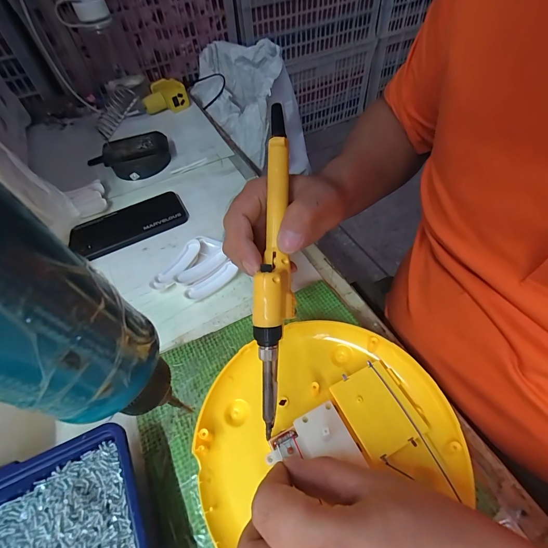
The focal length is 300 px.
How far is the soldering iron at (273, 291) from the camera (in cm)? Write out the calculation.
Edge pixels: (273, 104), (270, 437)
Actual span parallel to the image plane ≈ 23.6 cm
Span in the image = √((273 − 270)² + (437 − 104)²) = 333 px
Distance from the camera = focal length × actual span ÷ span in the image = 300 × 23.6 ÷ 333 = 21.3 cm
